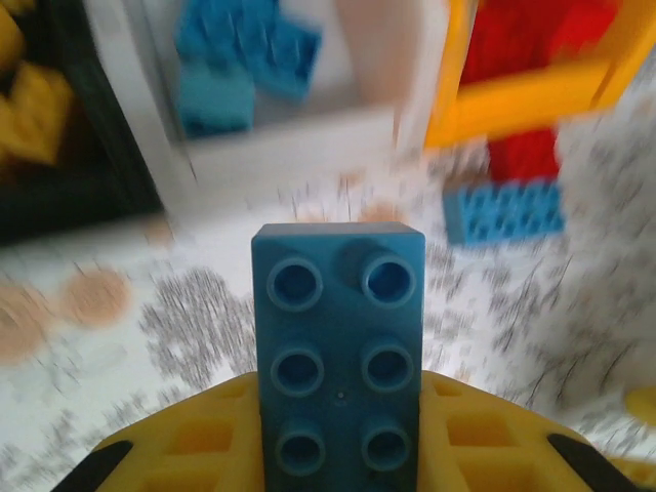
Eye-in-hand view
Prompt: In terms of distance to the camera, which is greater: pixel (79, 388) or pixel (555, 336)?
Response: pixel (555, 336)

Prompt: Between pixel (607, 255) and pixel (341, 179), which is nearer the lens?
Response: pixel (341, 179)

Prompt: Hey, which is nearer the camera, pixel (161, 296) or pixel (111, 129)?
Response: pixel (111, 129)

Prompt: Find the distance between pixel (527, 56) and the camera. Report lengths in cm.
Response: 21.3 cm

